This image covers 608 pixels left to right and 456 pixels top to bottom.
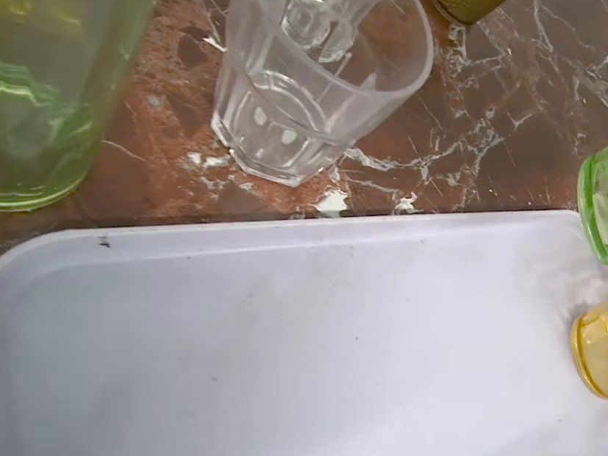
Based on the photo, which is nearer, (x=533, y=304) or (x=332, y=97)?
(x=332, y=97)

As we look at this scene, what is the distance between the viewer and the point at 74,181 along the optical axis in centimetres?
22.5

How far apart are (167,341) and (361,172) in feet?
0.460

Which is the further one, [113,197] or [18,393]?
[113,197]

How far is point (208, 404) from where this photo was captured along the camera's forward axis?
21.4 cm

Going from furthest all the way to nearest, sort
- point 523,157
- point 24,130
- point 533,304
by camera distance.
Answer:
point 523,157
point 533,304
point 24,130

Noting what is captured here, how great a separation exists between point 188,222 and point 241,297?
0.041 m

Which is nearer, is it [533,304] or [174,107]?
[174,107]

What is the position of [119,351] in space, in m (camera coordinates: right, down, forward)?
(-0.067, 0.045, 0.211)

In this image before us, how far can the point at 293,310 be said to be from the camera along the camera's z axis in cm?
24.4

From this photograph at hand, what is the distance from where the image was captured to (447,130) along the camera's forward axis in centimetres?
34.6

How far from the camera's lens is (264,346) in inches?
9.16

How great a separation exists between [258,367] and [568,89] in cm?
39.4

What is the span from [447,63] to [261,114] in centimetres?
20.8

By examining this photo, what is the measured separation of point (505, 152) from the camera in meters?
0.366

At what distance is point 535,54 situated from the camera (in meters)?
0.441

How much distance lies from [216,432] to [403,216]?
0.140 m

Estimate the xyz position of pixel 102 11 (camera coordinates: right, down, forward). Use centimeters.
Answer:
(-4.3, -4.6, 13.3)

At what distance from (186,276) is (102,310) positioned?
3.3 centimetres

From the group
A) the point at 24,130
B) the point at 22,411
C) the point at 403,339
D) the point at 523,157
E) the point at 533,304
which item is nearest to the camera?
the point at 24,130

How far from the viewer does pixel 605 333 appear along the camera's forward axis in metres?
0.285

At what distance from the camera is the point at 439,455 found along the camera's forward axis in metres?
0.242

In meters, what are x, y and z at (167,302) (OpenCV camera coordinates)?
(-0.053, 0.030, 0.225)
